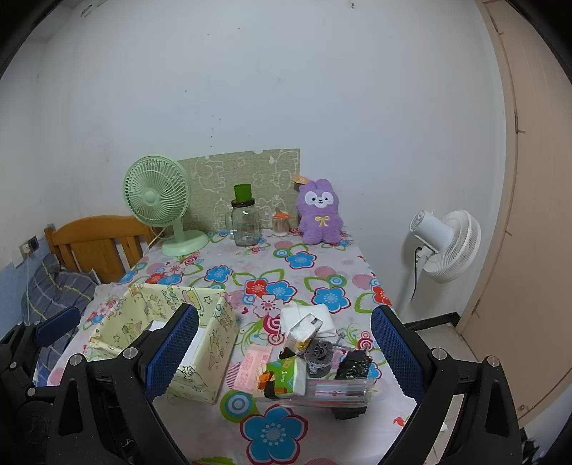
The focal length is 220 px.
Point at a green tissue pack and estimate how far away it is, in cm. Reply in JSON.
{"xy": [286, 376], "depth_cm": 23.5}
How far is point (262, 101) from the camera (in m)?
0.611
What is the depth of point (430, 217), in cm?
62.5
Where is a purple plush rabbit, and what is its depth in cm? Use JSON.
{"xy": [320, 215], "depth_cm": 65.5}
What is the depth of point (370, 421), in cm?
20.3
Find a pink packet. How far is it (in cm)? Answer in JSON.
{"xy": [250, 365], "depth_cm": 29.6}
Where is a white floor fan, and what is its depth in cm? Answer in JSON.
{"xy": [447, 243], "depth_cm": 61.5}
